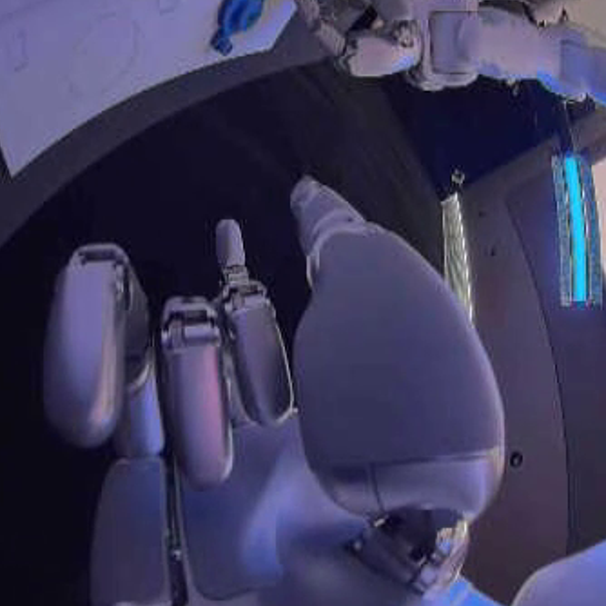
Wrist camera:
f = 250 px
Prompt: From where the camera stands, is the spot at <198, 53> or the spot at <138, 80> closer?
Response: The spot at <138, 80>

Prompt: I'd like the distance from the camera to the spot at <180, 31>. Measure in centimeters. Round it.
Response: Roughly 15 centimetres

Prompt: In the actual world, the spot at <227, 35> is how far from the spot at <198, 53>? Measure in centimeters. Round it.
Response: Roughly 4 centimetres

